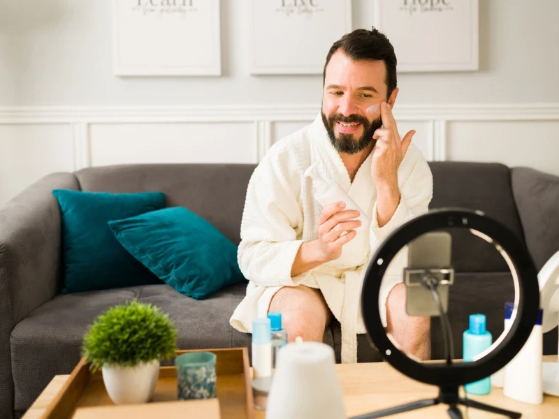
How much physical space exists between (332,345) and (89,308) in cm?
73

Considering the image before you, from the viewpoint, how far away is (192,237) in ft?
6.91

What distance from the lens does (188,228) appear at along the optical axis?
7.06 ft

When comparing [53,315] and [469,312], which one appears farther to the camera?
[53,315]

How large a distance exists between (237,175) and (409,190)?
0.81m

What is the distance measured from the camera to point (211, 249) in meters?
2.10

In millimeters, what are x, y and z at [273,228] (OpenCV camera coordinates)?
(-17, 54, 1775)

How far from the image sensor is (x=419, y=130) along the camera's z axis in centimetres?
273

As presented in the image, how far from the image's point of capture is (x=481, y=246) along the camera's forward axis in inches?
52.4

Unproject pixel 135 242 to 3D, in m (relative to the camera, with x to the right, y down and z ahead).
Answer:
(-0.48, 0.11, 2.07)

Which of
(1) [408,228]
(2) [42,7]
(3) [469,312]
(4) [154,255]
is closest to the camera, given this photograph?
(1) [408,228]

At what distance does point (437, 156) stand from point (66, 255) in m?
1.59

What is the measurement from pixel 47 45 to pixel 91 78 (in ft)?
0.75

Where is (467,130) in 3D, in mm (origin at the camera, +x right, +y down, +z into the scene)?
(818, -346, 2745)

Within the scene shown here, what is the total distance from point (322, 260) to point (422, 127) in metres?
1.30

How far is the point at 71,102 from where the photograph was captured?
8.76 feet

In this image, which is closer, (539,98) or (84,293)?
(84,293)

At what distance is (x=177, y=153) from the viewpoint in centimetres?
272

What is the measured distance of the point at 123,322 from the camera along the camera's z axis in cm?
103

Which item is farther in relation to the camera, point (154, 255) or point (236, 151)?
point (236, 151)

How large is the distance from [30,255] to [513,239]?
144 cm

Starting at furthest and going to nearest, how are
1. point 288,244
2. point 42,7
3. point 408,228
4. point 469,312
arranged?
point 42,7
point 288,244
point 469,312
point 408,228

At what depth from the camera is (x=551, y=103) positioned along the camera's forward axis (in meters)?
2.75
